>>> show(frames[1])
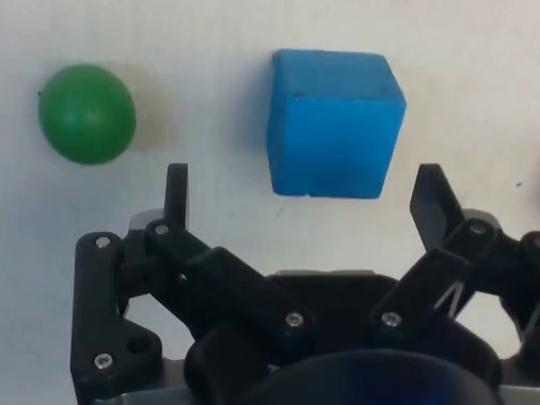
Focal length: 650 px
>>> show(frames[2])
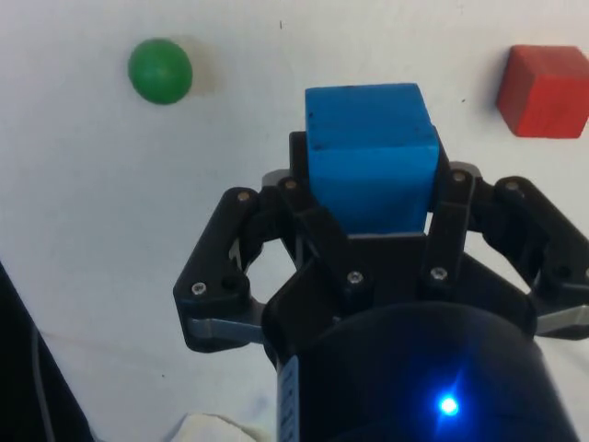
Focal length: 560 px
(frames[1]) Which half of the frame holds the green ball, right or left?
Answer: left
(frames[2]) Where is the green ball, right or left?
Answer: left
